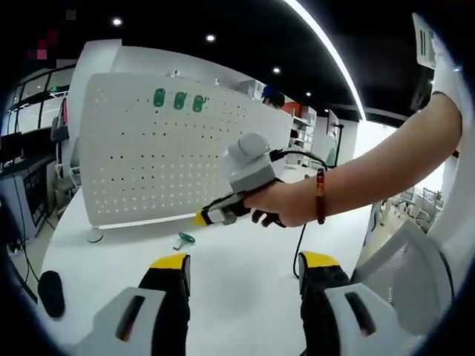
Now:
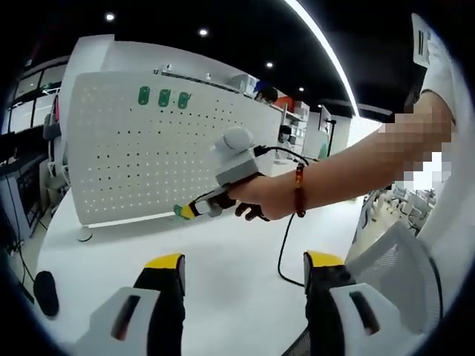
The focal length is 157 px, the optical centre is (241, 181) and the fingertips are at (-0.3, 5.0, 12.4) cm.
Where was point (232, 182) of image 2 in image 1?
[248, 190]
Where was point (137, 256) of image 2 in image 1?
[147, 258]
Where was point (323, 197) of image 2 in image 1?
[343, 204]
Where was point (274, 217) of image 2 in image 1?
[292, 224]
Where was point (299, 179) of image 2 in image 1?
[321, 187]
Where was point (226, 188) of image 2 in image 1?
[242, 196]
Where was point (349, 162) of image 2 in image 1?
[367, 168]
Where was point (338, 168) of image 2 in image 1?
[357, 174]
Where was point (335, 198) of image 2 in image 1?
[354, 204]
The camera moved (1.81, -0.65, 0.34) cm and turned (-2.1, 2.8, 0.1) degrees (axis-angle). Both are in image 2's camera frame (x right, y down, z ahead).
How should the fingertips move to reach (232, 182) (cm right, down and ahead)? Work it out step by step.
In image 1: (248, 190)
Lens distortion: small
Corrected for the turn = (248, 190) rotated by (2.1, -2.8, -0.1) degrees = (240, 184)
Parallax in x = 240 - 232 = 8 px, too small to triangulate
Estimated depth ≈ 22.8 cm
Right of the camera = (x - centre x) · depth / focal length = (232 - 241) · 22.8 / 157 = -1.3 cm
Down from the camera = (y - centre y) · depth / focal length = (182 - 181) · 22.8 / 157 = 0.1 cm
From the fingertips = (right, down, depth) - fingertips = (-1.3, 0.1, 22.8) - (-0.3, 5.0, 12.4) = (-1.0, -4.9, 10.4) cm
Would closing now pinch that exact spot? no
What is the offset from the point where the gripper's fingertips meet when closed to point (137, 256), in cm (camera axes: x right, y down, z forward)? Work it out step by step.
In image 1: (147, 258)
Lens distortion: too large to triangulate
Estimated depth ≈ 23.9 cm
Right of the camera ≈ -20.8 cm
Down from the camera ≈ 15.1 cm
From the fingertips = (right, down, depth) - fingertips = (-20.8, 15.1, 23.9) - (-0.3, 5.0, 12.4) = (-20.5, 10.1, 11.5) cm
Would closing now pinch that exact spot? no
